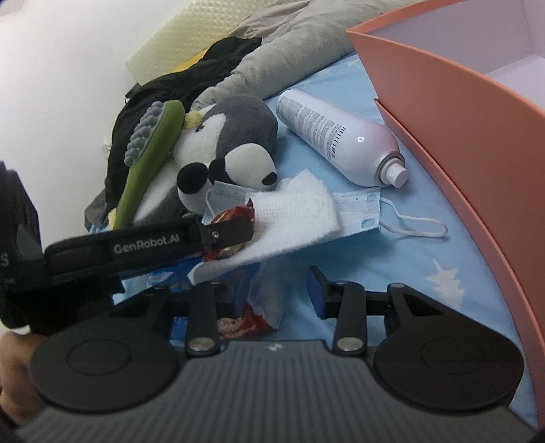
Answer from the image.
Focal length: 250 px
Operator: Find the distance between the spot at pixel (396, 37) and the camera. Report lengths in centimetres. Number only.
Robot: 19.3
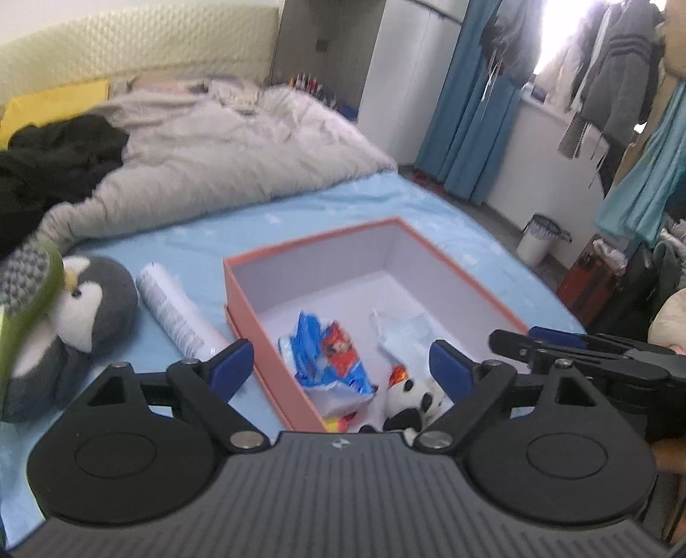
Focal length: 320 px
Operator: Find the distance between the spot at pixel (434, 189) and the camera. Report lengths in centimetres. Number only.
Robot: 235.4
